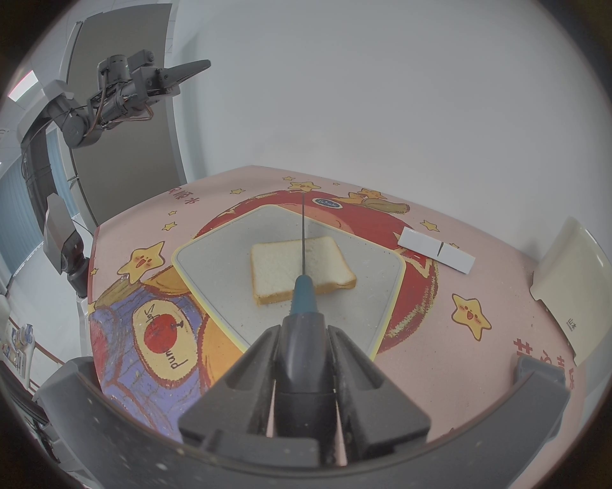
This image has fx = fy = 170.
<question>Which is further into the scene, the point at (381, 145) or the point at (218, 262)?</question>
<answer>The point at (381, 145) is more distant.</answer>
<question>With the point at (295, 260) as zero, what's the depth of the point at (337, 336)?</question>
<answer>Around -9.0 cm, I think.</answer>
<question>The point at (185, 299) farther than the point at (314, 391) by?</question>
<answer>It's 8.4 cm farther away.</answer>
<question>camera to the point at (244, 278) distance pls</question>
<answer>That's 15.8 cm.</answer>
